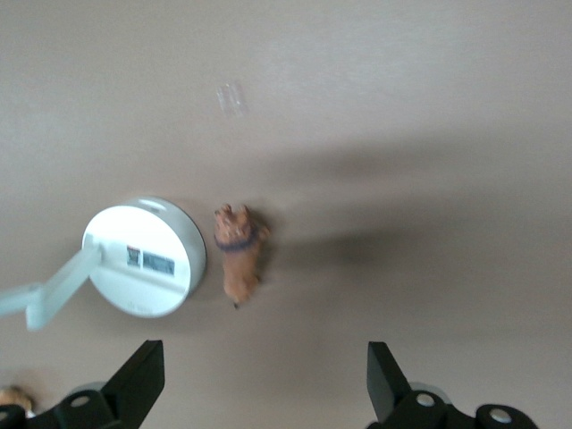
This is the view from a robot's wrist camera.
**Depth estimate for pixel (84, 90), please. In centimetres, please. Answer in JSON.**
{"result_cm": 32.7}

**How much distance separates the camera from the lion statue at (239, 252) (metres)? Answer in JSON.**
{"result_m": 0.282}

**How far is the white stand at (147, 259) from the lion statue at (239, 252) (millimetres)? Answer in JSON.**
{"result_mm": 119}

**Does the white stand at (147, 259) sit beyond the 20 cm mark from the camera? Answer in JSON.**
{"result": true}

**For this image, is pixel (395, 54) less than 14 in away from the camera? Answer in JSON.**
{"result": true}

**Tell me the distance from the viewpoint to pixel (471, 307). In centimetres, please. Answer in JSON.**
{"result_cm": 32.1}

